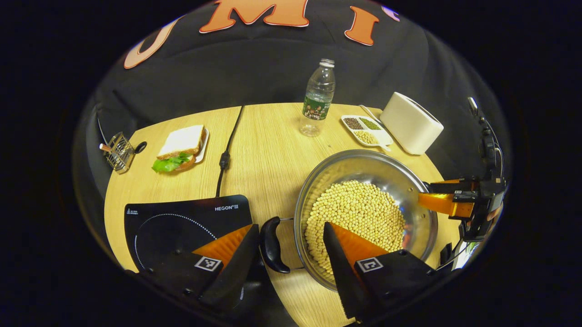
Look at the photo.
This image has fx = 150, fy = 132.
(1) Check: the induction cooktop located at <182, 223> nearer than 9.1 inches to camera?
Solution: Yes.
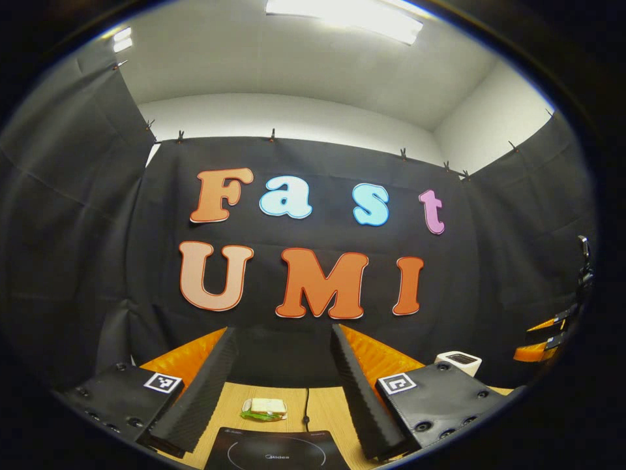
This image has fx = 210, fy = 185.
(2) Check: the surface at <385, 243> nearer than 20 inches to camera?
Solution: No.
